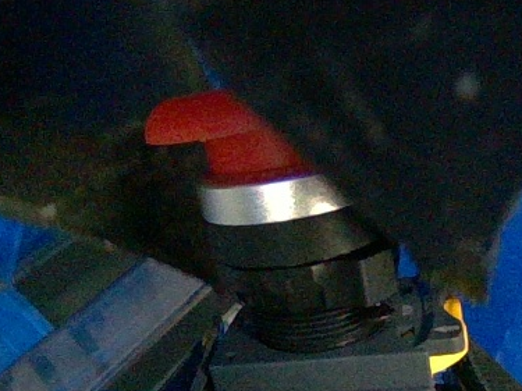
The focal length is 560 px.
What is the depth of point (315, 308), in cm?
7.4
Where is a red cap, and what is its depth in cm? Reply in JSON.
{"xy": [247, 152], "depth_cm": 7.1}
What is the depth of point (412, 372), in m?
0.073
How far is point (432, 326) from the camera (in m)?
0.077
